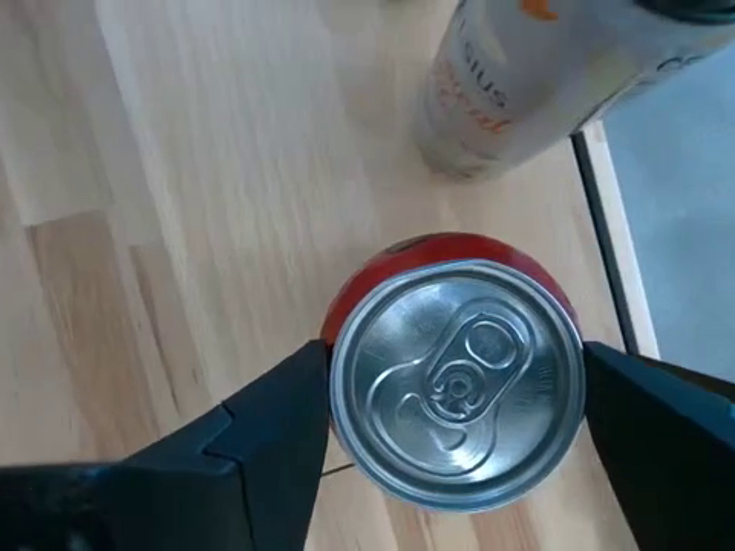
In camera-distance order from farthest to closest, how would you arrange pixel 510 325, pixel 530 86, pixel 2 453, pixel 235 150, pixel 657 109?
pixel 657 109, pixel 2 453, pixel 235 150, pixel 530 86, pixel 510 325

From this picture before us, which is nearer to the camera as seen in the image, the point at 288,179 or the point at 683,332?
the point at 288,179

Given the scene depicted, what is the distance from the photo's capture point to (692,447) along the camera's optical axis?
6.4 centimetres

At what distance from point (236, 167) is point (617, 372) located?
19.3cm

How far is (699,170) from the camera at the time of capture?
1.165 m

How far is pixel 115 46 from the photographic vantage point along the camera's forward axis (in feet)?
0.754

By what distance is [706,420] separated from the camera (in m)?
0.065

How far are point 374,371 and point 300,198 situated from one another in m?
0.143

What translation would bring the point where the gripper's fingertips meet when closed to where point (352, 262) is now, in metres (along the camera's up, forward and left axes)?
(0.025, 0.128, 0.029)

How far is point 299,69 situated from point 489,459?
0.196 m

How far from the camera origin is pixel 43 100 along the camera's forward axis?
10.60 inches

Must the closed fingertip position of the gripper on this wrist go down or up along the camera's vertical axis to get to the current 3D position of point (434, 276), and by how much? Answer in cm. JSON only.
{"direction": "up", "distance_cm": 1.9}

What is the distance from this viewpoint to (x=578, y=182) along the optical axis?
0.242 metres

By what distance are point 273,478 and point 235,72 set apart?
0.678 feet

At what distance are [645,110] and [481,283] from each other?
4.279 feet

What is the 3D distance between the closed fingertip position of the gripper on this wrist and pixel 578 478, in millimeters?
234

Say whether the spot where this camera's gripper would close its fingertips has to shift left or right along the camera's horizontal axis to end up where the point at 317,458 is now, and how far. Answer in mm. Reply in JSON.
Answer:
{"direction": "left", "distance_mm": 32}

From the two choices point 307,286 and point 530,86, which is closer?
point 530,86

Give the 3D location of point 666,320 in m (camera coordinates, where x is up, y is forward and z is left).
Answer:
(-0.112, 1.159, -0.742)

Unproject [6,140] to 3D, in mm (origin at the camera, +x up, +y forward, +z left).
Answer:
(67, 268, 178)

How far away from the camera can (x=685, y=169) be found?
45.76 inches

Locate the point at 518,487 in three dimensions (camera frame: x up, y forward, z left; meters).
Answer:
(-0.046, 0.104, -0.032)

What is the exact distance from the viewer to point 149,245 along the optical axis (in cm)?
27.2

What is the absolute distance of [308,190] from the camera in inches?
9.23

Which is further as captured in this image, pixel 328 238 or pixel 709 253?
pixel 709 253

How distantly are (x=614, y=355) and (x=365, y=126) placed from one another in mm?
175

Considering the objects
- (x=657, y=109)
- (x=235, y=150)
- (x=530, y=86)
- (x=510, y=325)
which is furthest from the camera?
(x=657, y=109)
